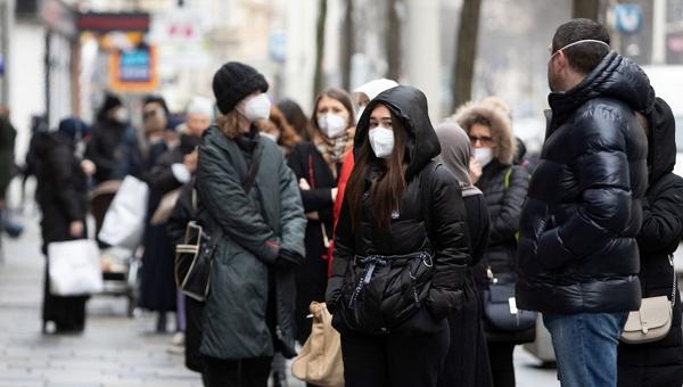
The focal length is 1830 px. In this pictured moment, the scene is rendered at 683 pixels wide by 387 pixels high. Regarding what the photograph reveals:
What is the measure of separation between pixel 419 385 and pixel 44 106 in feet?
125

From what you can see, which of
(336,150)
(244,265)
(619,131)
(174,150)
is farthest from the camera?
(174,150)

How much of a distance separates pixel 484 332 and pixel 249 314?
1150 millimetres

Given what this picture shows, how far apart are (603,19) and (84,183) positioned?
606 inches

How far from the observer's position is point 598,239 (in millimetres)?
7078

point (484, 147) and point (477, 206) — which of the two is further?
point (484, 147)

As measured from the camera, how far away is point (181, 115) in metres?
17.4

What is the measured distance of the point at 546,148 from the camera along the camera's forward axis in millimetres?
7340

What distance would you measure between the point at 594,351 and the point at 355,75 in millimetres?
26661

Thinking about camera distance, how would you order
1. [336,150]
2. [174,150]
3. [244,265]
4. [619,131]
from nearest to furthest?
[619,131] → [244,265] → [336,150] → [174,150]

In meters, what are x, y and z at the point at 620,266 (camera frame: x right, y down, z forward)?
(1.10, 0.29, 7.20)

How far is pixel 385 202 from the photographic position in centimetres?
727

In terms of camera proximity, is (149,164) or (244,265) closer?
(244,265)

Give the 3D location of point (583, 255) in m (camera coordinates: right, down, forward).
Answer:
(0.94, 0.24, 7.13)

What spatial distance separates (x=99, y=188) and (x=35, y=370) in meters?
4.77

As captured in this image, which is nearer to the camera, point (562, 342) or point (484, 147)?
point (562, 342)

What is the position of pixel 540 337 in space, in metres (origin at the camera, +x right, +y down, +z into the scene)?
(1.37, 1.00, 12.65)

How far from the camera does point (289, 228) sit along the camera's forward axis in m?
9.23

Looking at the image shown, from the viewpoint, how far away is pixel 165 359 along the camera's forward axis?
44.8 feet

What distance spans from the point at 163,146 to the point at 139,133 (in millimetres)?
6534

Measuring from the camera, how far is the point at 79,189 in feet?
49.0

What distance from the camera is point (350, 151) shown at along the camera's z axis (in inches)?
371

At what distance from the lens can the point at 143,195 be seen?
15742 millimetres
